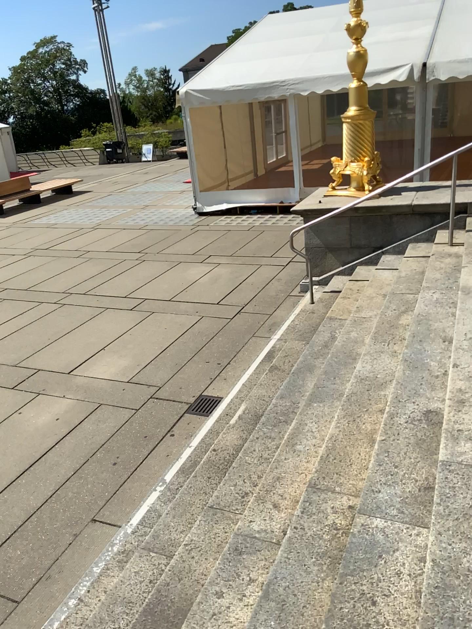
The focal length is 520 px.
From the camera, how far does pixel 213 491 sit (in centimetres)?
307

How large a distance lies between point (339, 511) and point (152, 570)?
3.33ft

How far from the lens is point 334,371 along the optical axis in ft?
12.6

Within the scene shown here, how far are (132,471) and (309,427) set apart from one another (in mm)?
1447

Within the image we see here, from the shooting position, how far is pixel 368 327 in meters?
4.32

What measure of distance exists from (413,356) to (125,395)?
2.78 m

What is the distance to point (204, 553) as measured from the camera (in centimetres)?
256

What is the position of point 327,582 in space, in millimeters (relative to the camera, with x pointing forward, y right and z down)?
(2051, 362, 1081)

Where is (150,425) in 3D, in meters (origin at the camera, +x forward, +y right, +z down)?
(4.44, -0.72, 1.00)

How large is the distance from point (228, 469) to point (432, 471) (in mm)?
1357

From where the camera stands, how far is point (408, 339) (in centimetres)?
373

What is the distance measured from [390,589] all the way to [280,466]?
1.18 metres

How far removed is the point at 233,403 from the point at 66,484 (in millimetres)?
1401

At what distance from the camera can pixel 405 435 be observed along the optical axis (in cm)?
259

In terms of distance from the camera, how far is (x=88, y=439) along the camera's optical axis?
14.2 ft

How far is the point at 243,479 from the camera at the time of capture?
3.05 m

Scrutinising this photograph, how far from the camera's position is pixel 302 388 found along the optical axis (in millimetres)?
3850

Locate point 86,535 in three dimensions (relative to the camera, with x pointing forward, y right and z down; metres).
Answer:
(3.31, -0.94, 1.45)
